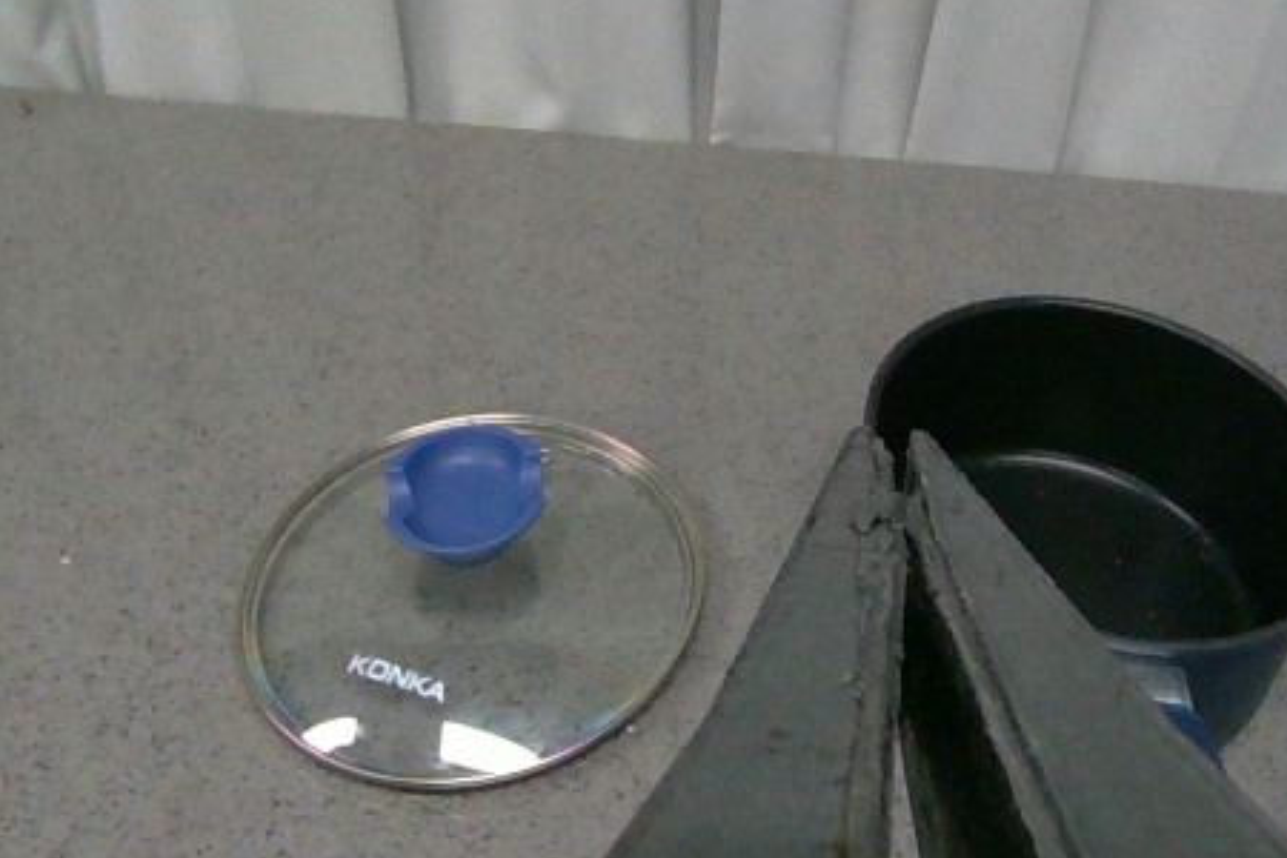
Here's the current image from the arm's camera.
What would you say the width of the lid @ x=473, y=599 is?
6.5 inches
